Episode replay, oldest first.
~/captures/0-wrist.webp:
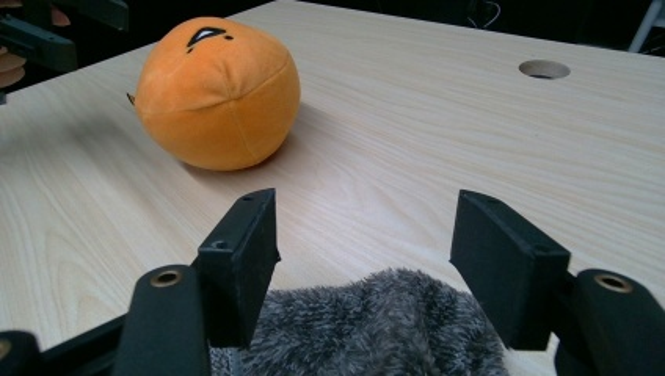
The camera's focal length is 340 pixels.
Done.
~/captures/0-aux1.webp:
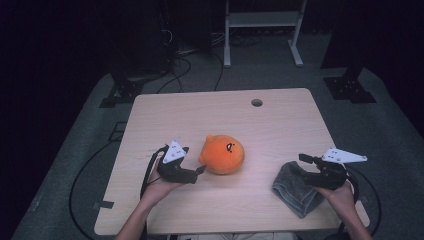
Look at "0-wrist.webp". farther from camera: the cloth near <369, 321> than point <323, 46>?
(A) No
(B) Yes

(A)

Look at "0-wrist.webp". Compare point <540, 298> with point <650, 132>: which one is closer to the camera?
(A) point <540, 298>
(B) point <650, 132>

(A)

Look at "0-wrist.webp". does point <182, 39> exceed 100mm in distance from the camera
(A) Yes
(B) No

(A)

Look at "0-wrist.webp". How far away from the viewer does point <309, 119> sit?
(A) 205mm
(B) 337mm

(B)

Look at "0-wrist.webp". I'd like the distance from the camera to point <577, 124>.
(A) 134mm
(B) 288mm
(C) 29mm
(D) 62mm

(B)

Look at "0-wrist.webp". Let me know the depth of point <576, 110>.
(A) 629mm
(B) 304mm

(B)

